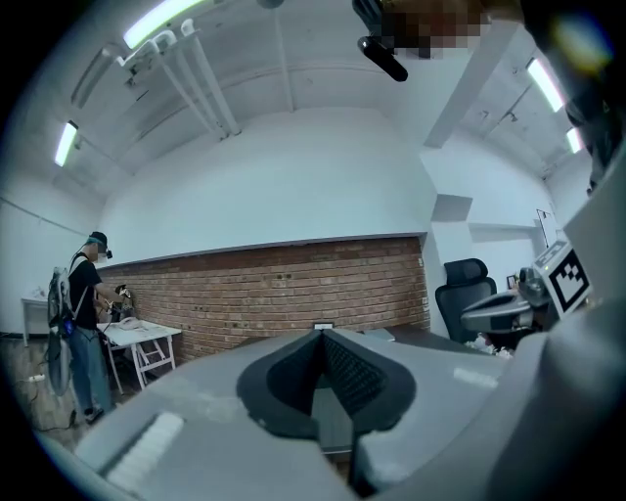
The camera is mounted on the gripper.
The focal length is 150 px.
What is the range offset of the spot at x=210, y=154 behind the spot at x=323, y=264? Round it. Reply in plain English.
Estimated 21cm.
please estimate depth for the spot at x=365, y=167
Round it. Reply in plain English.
Depth: 109cm.
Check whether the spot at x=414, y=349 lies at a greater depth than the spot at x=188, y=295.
no
